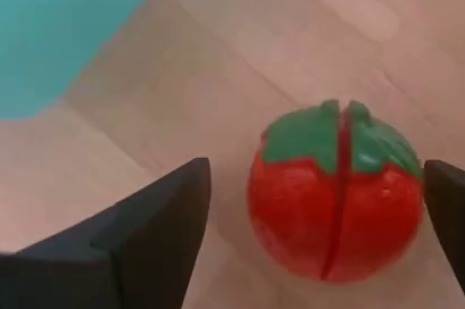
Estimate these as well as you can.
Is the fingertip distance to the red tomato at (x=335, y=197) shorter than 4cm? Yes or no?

yes

